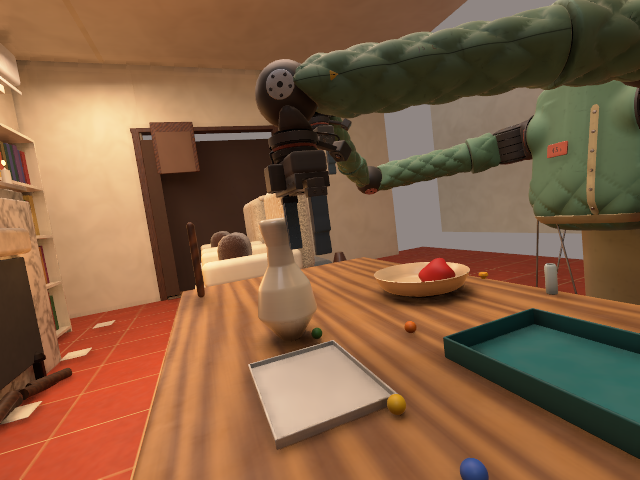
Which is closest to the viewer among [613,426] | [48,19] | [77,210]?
[613,426]

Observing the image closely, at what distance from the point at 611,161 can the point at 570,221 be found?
0.192 meters

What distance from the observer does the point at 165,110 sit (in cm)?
435.7

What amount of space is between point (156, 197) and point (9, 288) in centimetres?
253.4

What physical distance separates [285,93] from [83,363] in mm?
3003

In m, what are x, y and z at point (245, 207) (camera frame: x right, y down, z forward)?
(-0.868, -0.379, 3.651)

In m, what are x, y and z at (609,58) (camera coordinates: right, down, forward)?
(0.340, -0.213, 0.368)

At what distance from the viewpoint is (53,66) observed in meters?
3.896

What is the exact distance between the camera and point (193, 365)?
510mm

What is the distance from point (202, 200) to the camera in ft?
15.757

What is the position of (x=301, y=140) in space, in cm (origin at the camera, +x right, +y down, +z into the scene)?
(-2.4, -13.1, 41.3)

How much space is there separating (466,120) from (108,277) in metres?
7.797

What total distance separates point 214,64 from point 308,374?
5068mm

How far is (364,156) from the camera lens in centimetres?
549.6

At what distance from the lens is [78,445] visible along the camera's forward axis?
4.848 ft

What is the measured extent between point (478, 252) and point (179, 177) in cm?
476.6

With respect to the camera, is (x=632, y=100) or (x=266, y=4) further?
(x=266, y=4)

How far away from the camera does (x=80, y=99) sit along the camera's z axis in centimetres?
400.6

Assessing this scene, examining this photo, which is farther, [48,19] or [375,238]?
[375,238]

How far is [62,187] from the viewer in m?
3.970

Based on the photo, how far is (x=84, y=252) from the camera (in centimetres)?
407.7

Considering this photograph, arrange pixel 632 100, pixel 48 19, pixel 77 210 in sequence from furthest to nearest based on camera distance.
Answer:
pixel 77 210
pixel 48 19
pixel 632 100
